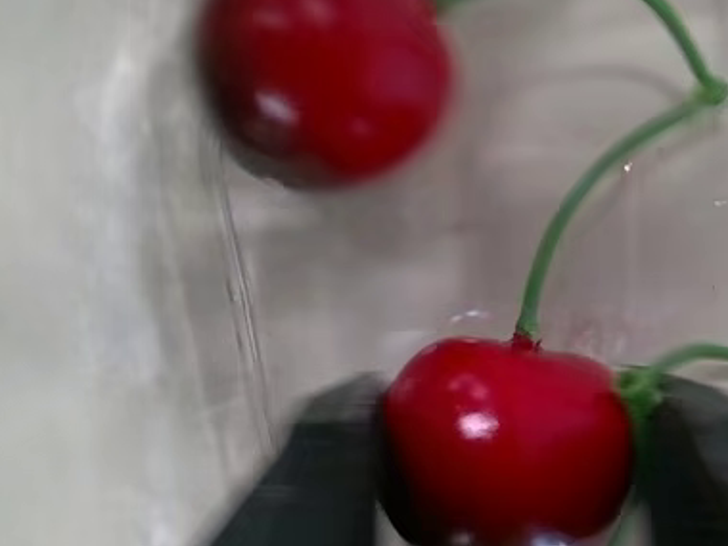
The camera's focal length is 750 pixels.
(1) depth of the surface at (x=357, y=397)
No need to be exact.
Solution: Around 9 centimeters
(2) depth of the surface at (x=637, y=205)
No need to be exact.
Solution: Around 11 centimeters
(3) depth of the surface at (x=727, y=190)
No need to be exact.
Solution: Around 10 centimeters
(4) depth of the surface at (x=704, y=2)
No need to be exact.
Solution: Around 10 centimeters
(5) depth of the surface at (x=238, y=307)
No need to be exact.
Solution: Around 12 centimeters
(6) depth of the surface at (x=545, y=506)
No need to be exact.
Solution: Around 8 centimeters
